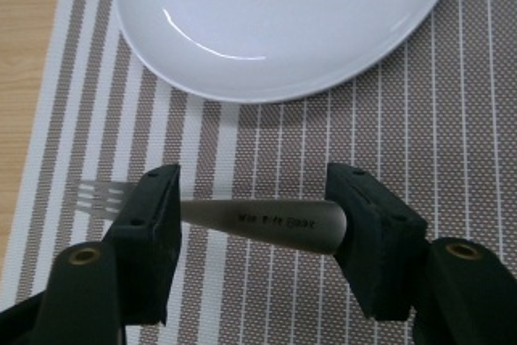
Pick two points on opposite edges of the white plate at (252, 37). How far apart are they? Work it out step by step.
Physical span ~ 15.5 cm
Opposite edges: (126, 37), (405, 37)
Span in the image = 405 - 126 = 279 px
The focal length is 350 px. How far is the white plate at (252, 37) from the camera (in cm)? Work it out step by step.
Distance from the camera = focal length * physical span / span in the image = 350 * 15.5 / 279 = 19.4 cm
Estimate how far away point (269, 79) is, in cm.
19.4
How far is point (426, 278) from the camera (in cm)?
6.9
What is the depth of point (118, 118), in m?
0.227
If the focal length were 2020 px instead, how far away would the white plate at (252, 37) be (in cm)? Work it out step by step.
Distance from the camera = focal length * physical span / span in the image = 2020 * 15.5 / 279 = 112.2 cm
